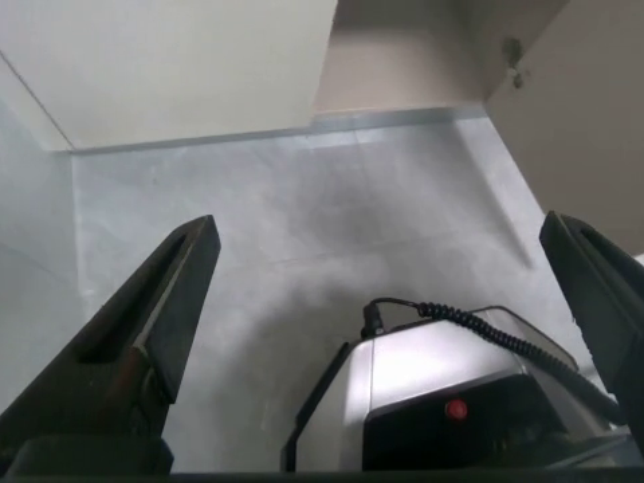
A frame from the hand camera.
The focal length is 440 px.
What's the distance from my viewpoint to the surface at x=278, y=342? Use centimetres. 79.0 centimetres
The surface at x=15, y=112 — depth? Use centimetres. 60.1 centimetres
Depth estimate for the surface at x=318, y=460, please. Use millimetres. 525 millimetres
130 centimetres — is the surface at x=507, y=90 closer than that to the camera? yes
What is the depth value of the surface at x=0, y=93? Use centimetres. 56.4 centimetres
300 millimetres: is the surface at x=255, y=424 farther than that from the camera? yes
